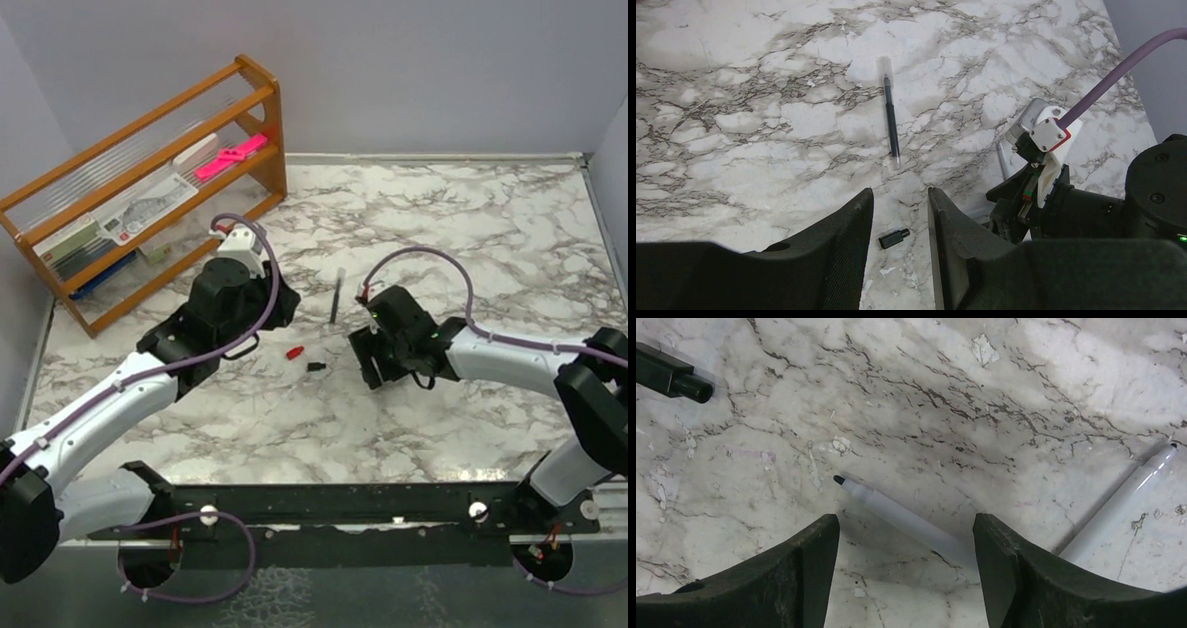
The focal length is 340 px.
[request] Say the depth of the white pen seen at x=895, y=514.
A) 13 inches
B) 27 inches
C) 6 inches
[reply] C
